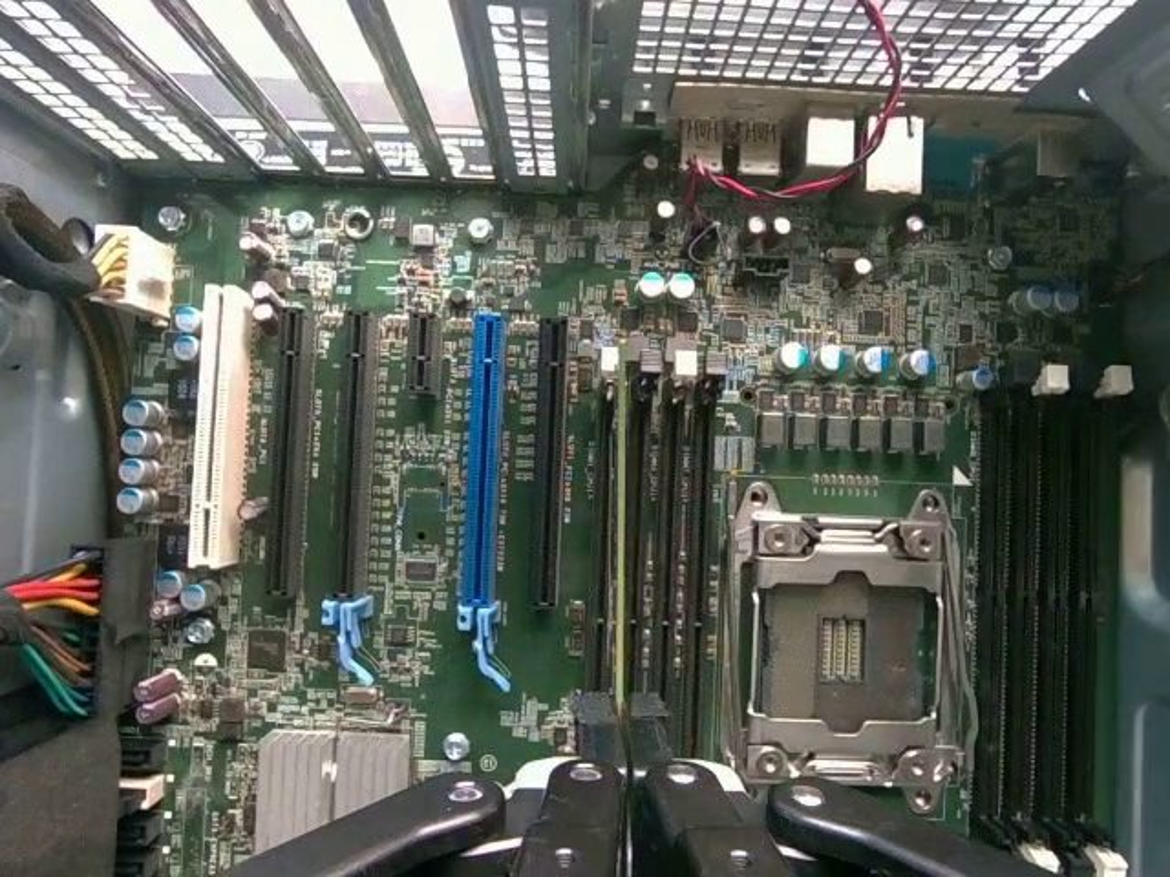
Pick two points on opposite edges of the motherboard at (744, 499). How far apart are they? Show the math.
True size ≈ 30.4 cm
Opposite edges: (152, 533), (1099, 480)
Size in pixels = √((1099 − 152)² + (533 − 480)²) = 948 px
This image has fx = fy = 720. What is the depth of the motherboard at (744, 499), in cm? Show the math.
Distance from the camera = focal length × true size / size in pixels = 720 × 30.4 / 948 = 23.1 cm
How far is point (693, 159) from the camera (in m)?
0.22
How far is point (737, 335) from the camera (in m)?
0.23
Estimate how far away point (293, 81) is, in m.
0.17
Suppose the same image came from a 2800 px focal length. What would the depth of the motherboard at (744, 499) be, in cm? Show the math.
Distance from the camera = focal length × true size / size in pixels = 2800 × 30.4 / 948 = 89.8 cm
